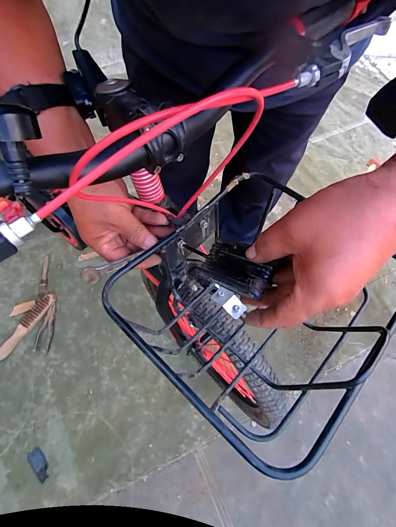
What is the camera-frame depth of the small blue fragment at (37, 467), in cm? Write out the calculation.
Edge pixels: (31, 450), (47, 478)
Physical size parallel to the image plane ≈ 9.4 cm
Size in the image = sqrt((47 - 31)^2 + (478 - 450)^2) = 32 px
Focal length ≈ 270 px
Depth = focal length * physical size / size in the image = 270 * 9.4 / 32 = 79.3 cm
